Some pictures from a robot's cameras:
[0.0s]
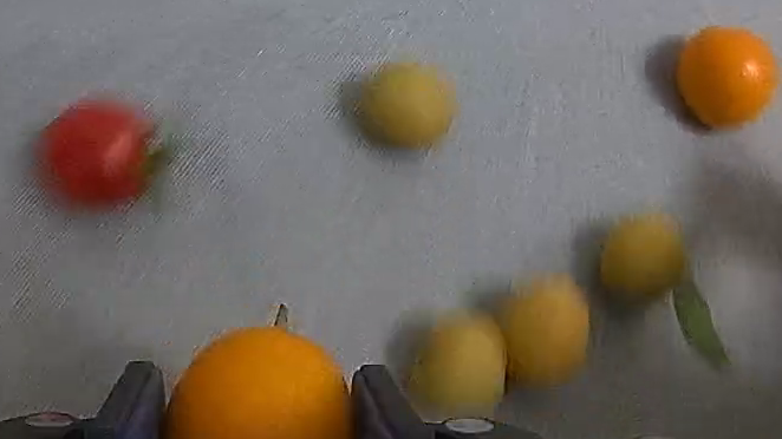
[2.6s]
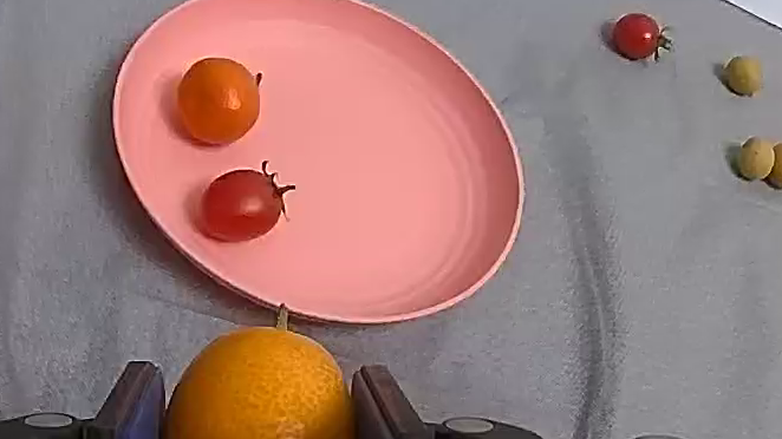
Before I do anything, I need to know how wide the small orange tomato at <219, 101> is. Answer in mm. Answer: 38 millimetres
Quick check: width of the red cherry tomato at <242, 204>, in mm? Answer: 33 millimetres
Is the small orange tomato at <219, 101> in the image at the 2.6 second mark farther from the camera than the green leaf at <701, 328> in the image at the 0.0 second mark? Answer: yes
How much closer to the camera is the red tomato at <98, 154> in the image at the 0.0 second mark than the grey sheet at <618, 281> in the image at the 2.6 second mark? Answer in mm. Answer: 192 millimetres
